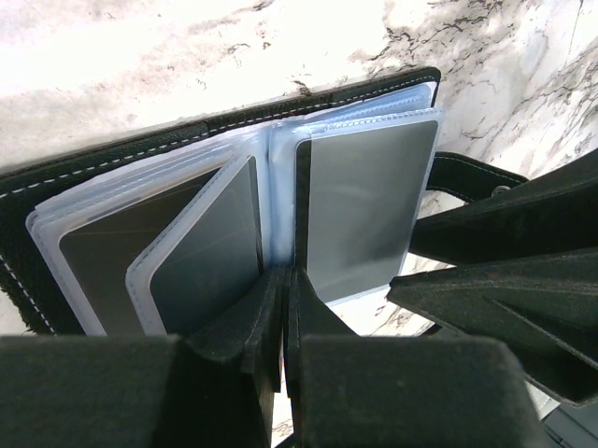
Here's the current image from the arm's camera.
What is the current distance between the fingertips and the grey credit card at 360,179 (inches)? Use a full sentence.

The distance separating the grey credit card at 360,179 from the fingertips is 1.9 inches.

